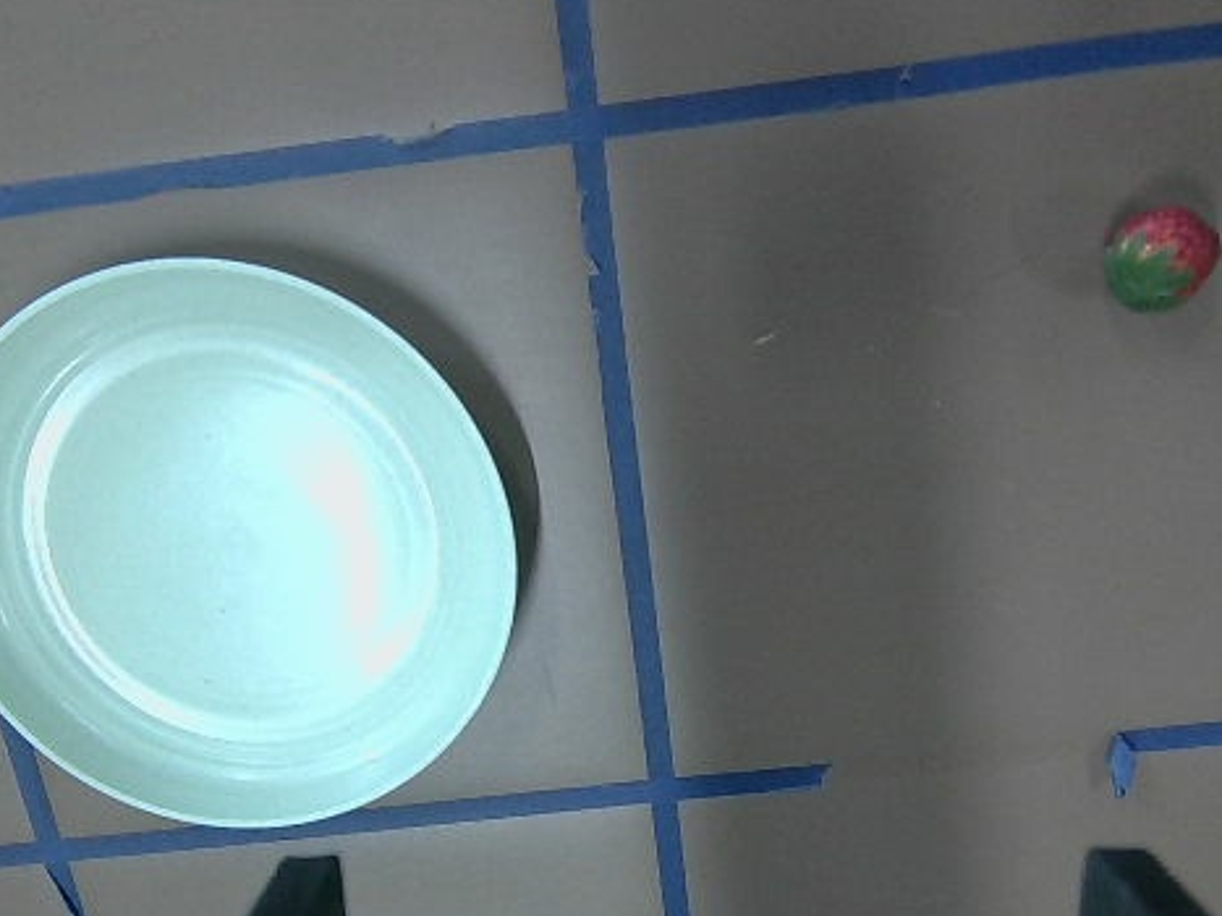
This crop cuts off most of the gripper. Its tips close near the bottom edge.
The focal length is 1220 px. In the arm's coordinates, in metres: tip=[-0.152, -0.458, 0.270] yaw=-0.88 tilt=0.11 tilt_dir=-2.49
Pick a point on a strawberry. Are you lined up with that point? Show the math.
Strawberry: pixel (1163, 249)
Going straight down, the gripper lands at: (674, 451)
Error right in the picture ~ 0.146 m
Error up in the picture ~ 0.066 m
Picture right, in the arm's axes = (cos(yaw), sin(yaw)) = (cos(-0.88), sin(-0.88)) = (0.637, -0.771)
Picture up, in the arm's axes = (-sin(yaw), cos(yaw)) = (0.771, 0.637)
Move = error right * picture right + error up * picture up = 0.146 * (0.637, -0.771) + 0.066 * (0.771, 0.637) = (0.144, -0.071) m
Goal = tip + move = (-0.152, -0.458) + (0.144, -0.071) = (-0.008, -0.529) m
Distance to move = sqrt(0.144**2 + (-0.071)**2) = 0.161 m
Lined up (within 0.02 m)? 0.161 >= 0.02, so no
